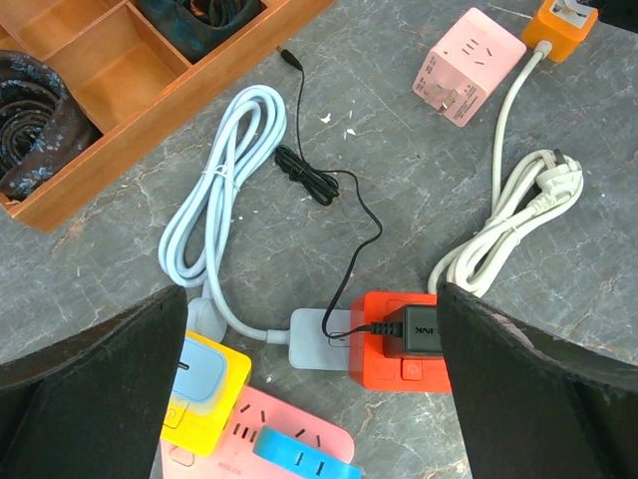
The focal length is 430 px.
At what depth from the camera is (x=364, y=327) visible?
0.734 feet

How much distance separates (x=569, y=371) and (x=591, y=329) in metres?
0.343

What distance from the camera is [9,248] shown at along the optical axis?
342mm

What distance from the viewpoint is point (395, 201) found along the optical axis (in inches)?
14.74

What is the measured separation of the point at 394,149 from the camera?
38.6cm

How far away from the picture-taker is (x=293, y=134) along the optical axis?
1.253ft

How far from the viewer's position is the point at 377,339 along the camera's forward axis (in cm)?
26.1

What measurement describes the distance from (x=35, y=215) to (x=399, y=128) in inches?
11.98

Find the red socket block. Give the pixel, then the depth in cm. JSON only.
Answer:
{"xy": [370, 365], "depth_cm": 25.8}

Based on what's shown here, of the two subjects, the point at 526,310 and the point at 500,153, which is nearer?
the point at 526,310

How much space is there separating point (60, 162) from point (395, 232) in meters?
0.266

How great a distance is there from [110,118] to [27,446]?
0.360 meters

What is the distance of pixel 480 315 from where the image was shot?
0.367 ft

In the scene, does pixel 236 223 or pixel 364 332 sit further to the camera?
pixel 236 223

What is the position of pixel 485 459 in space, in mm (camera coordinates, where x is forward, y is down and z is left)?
(108, 55, -42)

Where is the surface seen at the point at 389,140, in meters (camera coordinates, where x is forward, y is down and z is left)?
(0.387, -0.089, -0.063)

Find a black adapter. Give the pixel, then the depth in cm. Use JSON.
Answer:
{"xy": [415, 331], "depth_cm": 21.6}

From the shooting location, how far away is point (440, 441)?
33.2 cm

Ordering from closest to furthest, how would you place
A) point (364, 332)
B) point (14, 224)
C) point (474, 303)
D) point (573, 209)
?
point (474, 303)
point (364, 332)
point (14, 224)
point (573, 209)
